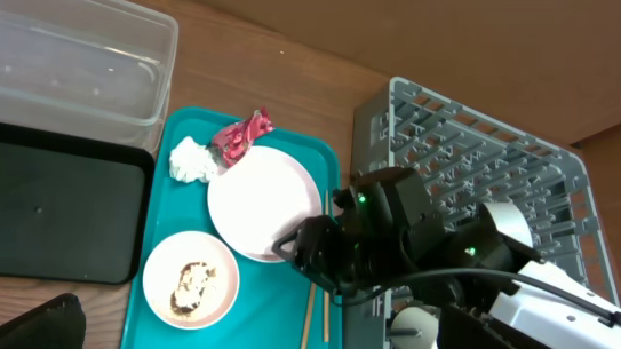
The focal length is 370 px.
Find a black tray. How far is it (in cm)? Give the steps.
Location: (22, 198)
Edges: (17, 275), (28, 128)
Size in the image = √((28 − 17)² + (275 − 128)²) = 147 px
Real size ≈ 18.5 cm
Depth = focal length × real size / size in the image = 370 × 18.5 / 147 = 46.6 cm
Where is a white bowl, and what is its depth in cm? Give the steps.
Location: (189, 246)
Edges: (190, 231), (190, 328)
Size in the image = 328 − 231 = 97 px
Real size ≈ 12.1 cm
Depth = focal length × real size / size in the image = 370 × 12.1 / 97 = 46.2 cm
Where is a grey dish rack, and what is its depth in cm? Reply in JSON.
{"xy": [482, 163], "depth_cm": 76.8}
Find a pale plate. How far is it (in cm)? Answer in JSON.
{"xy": [263, 195], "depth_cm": 59.2}
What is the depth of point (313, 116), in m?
0.695
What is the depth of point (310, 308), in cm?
55.1
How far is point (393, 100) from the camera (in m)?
0.661
